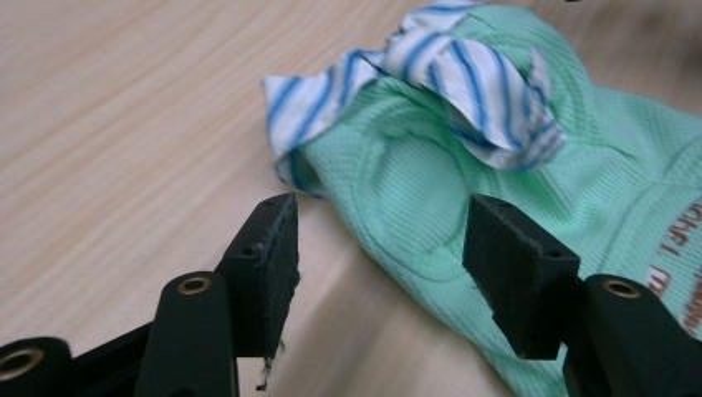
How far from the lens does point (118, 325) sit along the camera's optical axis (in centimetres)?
13.0

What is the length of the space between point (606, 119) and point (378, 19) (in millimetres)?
137

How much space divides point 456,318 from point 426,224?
0.131ft

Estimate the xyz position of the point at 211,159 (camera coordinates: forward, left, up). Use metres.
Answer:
(0.163, 0.064, 0.018)

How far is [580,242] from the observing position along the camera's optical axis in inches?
6.13

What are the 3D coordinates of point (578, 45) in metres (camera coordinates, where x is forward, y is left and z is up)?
(0.215, -0.137, 0.092)

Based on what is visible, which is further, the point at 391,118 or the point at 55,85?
the point at 55,85

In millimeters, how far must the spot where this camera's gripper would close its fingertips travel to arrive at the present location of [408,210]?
45

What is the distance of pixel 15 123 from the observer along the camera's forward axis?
166 millimetres

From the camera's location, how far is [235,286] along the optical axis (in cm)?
7.0

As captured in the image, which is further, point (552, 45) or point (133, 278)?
point (552, 45)

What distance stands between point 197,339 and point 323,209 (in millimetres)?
103

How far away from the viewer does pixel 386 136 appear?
0.151 m

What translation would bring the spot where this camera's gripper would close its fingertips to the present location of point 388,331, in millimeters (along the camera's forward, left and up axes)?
(21, -4, -42)

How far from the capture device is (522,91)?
0.135 m

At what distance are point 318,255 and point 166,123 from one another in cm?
9.9

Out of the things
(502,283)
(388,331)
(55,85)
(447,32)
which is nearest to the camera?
(502,283)

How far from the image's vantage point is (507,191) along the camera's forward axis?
160 mm

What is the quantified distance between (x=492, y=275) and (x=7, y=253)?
17.6 cm

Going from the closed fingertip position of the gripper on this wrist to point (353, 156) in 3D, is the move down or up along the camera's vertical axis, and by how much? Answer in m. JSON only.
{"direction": "up", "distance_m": 0.024}

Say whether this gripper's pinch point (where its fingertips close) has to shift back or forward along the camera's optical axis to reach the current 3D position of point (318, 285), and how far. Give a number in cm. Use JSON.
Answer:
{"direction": "forward", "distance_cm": 2.7}

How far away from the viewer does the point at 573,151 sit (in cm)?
16.8

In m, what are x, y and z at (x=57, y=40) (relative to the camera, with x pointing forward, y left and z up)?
(0.191, 0.157, 0.085)

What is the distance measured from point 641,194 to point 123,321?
0.229 m

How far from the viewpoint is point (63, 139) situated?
6.43 inches

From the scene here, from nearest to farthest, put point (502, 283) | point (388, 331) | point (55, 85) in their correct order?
point (502, 283)
point (388, 331)
point (55, 85)

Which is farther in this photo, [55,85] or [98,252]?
[55,85]
